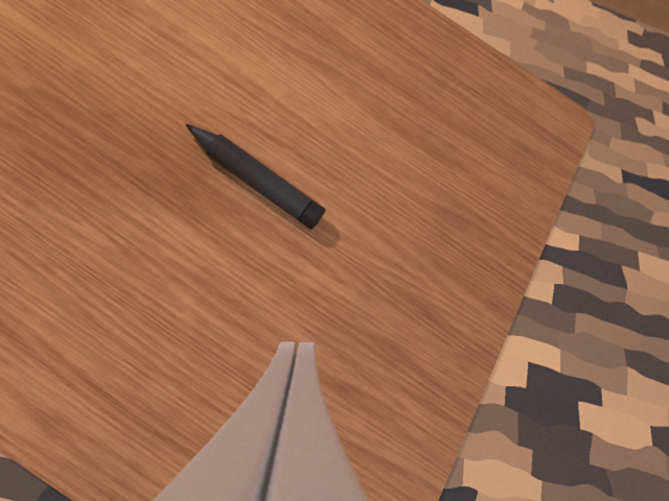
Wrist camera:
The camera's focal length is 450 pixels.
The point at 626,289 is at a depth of 13.4 in.
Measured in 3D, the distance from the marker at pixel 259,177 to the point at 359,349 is 4.8 in.
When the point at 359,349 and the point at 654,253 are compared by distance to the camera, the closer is the point at 359,349.
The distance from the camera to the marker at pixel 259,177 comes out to 11.1 in.
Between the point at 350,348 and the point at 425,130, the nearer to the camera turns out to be the point at 350,348.
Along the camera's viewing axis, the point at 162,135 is 11.6 in out.
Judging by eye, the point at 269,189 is 11.1 in from the camera.
